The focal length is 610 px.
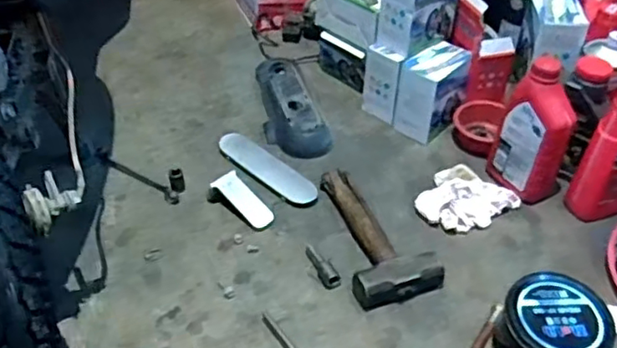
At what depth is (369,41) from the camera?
118.0cm

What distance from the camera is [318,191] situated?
1029mm

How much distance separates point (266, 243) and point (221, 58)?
0.572m

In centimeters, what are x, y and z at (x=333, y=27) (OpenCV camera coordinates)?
(5.0, -30.0, 125.0)

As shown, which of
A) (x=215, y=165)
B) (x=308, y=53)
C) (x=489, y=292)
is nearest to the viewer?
(x=489, y=292)

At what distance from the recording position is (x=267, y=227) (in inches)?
38.49

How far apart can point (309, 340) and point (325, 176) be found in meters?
0.306

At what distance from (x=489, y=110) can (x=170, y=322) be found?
0.670 m

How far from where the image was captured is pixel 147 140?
44.99 inches

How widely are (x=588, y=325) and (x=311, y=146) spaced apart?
54.5 cm

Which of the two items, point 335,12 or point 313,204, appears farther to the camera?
point 335,12

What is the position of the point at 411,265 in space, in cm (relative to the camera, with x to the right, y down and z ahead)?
(14.4, 12.7, 85.0)

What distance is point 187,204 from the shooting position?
1021 mm

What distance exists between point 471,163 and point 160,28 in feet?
2.744

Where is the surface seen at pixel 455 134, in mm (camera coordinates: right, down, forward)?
(280, -76, 1164)

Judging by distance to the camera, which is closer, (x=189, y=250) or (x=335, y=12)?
(x=189, y=250)

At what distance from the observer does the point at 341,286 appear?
882mm

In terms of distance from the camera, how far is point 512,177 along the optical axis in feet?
3.417

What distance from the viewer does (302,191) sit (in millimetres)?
1032

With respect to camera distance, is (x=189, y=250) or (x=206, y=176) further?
(x=206, y=176)

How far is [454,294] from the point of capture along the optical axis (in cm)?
88.2

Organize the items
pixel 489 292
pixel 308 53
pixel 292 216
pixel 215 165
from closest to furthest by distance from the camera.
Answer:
1. pixel 489 292
2. pixel 292 216
3. pixel 215 165
4. pixel 308 53

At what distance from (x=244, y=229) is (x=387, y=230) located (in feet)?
0.754
